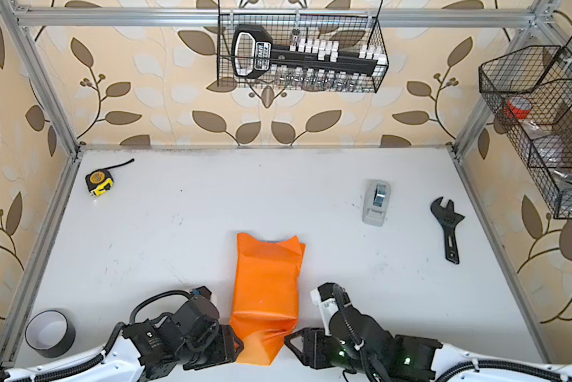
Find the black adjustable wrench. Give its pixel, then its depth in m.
(447, 215), 1.058 m
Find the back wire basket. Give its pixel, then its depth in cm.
(264, 43), 83.2 cm
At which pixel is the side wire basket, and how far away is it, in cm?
(567, 114), 81.6 cm
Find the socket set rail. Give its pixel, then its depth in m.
(255, 56), 0.861 m
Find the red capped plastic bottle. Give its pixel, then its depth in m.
(519, 107), 0.890 m
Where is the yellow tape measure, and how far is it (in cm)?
(98, 181), 110.3 cm
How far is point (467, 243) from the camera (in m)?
1.023
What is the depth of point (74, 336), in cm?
88.0
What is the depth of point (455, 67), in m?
1.047
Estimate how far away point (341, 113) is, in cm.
116.6
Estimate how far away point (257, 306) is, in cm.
84.8
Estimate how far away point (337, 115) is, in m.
1.173
